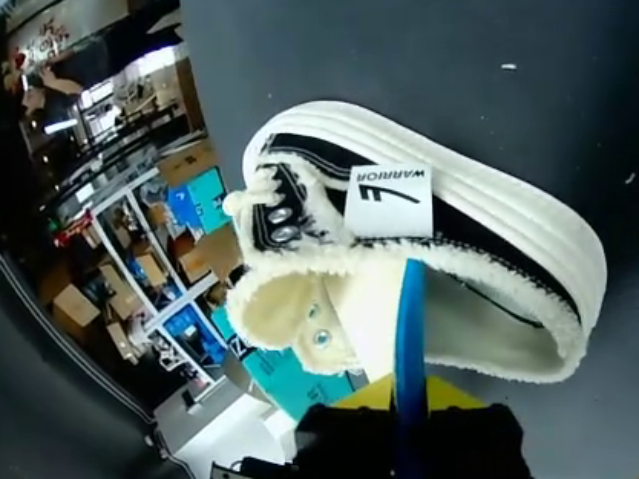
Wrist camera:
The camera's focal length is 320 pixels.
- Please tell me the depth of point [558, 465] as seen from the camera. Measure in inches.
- 7.8 inches
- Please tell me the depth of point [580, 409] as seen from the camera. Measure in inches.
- 5.8 inches
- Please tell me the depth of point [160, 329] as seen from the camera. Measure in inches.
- 110.2 inches
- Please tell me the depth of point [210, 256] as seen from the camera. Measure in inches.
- 67.2 inches
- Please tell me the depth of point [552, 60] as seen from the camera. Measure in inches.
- 3.2 inches
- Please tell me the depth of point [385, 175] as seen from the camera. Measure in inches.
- 5.3 inches
